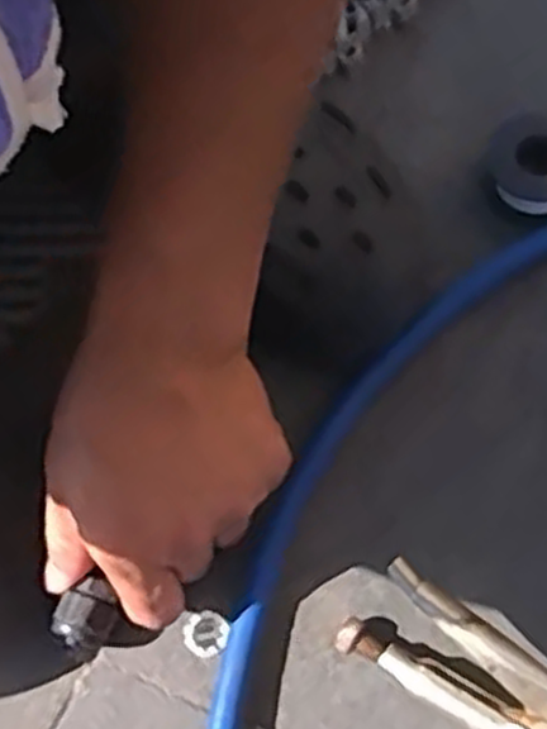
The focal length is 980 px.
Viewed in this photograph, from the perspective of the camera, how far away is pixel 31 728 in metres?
0.449

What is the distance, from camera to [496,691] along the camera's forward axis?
415mm

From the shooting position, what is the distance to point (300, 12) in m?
0.299

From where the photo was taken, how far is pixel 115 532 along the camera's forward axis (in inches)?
15.46

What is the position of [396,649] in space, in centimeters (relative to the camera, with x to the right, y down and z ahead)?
(5.5, 12.7, 43.1)

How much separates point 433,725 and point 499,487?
114 millimetres

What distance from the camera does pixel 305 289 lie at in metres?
0.454

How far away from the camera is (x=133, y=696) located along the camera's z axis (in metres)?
0.450

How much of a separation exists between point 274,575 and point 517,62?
0.326 meters

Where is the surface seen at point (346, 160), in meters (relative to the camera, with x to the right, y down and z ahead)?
(0.037, -0.102, 0.489)

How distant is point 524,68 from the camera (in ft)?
1.836

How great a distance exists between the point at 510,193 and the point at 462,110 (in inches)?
2.65

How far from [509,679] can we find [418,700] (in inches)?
1.93

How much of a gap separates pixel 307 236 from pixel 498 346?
0.117m

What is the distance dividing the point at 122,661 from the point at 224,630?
0.159 feet

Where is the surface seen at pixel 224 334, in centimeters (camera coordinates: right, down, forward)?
(-1.8, -1.2, 39.1)

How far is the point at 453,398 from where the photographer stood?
489 millimetres

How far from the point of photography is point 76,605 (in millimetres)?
441
